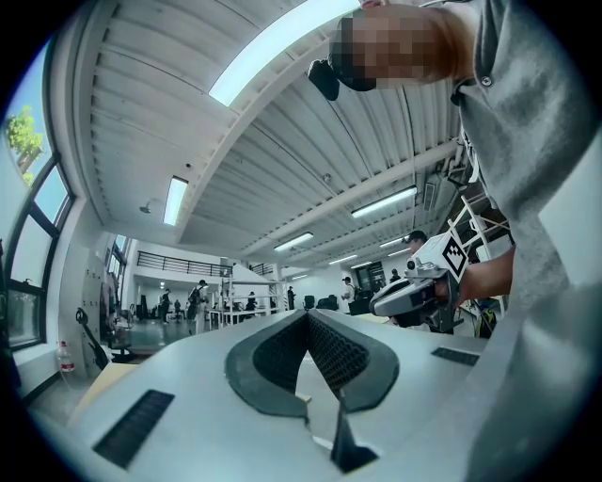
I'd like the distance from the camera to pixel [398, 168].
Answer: The depth is 189.6 centimetres.
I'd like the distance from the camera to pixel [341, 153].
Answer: The depth is 169.3 centimetres.
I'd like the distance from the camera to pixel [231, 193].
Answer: The depth is 207.7 centimetres.
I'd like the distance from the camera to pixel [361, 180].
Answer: The depth is 219.3 centimetres.
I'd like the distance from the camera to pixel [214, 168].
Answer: The depth is 137.9 centimetres.
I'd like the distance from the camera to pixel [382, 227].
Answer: The depth is 359.9 centimetres.
